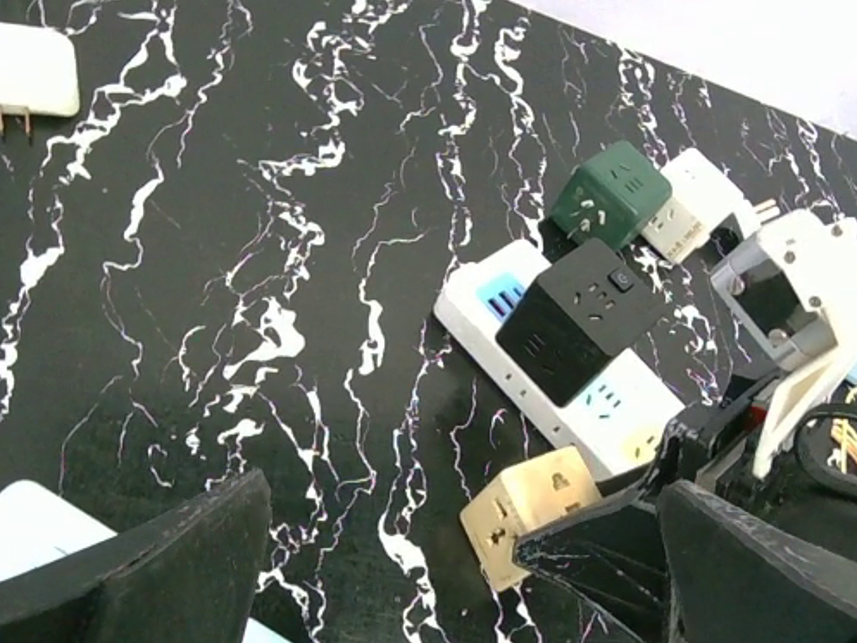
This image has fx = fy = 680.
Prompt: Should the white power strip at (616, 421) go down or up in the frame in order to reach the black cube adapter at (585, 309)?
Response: up

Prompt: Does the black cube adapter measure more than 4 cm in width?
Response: Yep.

